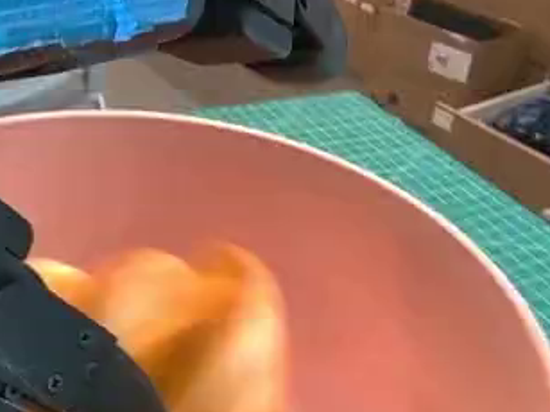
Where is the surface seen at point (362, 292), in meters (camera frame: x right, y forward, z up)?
(0.028, 0.240, -0.028)

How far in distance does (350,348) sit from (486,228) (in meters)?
0.188

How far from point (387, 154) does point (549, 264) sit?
12.1 cm

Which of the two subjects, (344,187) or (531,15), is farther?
(531,15)

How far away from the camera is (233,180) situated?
250mm

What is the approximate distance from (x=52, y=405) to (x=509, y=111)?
1.835 meters

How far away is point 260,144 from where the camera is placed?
246 millimetres

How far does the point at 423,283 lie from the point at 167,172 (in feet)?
0.309

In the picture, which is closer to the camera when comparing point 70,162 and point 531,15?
point 70,162

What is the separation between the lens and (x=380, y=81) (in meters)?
2.116

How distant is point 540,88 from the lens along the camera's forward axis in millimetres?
1880

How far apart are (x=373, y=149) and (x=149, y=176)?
24.1 centimetres

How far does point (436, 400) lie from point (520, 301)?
0.131 feet

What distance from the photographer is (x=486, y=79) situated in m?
1.900

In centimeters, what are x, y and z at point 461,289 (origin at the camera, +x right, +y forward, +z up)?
(5.3, 21.3, -2.4)

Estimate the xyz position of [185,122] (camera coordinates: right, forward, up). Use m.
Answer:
(-0.032, 0.246, 0.030)

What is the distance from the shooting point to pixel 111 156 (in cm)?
24.5

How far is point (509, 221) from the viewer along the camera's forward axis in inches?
16.30

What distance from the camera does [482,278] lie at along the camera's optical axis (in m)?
0.207

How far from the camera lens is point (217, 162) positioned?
0.249 m

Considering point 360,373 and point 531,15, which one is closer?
point 360,373
